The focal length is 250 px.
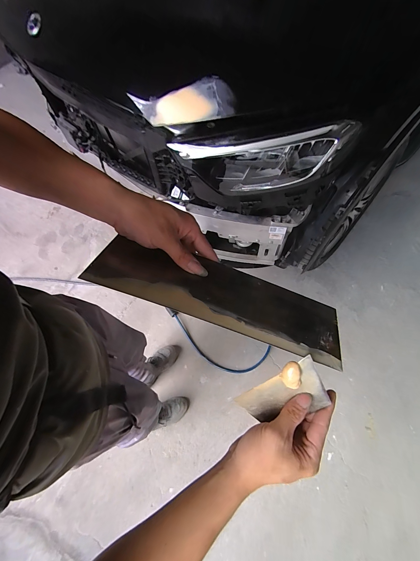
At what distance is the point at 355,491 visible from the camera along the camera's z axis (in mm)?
950

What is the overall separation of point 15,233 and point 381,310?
2.177m

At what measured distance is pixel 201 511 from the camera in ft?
0.803

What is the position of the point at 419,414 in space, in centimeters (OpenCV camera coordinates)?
(94.5, 60.8, 104.5)

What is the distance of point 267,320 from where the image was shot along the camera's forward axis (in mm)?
304

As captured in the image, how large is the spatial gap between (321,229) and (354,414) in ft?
2.793

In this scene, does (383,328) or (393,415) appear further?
(383,328)

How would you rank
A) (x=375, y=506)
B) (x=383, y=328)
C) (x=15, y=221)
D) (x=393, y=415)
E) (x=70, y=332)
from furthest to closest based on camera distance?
1. (x=15, y=221)
2. (x=383, y=328)
3. (x=393, y=415)
4. (x=375, y=506)
5. (x=70, y=332)

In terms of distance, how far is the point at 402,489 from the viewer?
3.058 feet

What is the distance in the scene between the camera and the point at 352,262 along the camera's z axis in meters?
1.482

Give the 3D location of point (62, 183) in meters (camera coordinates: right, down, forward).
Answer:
(-0.170, -0.111, 0.315)

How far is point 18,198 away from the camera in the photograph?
1759 mm

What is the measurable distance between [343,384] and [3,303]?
51.17 inches

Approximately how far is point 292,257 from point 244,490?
96.4 centimetres

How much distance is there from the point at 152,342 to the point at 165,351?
11.7 centimetres

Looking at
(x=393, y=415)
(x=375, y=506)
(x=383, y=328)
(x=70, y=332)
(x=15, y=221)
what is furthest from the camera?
(x=15, y=221)

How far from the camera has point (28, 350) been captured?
0.983ft

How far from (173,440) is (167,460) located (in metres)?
0.078

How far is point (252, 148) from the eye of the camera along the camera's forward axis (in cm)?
70.9

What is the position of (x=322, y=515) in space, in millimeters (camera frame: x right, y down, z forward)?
(456, 946, 922)

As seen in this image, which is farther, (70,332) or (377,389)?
(377,389)

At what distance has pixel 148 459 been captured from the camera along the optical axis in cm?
106.1
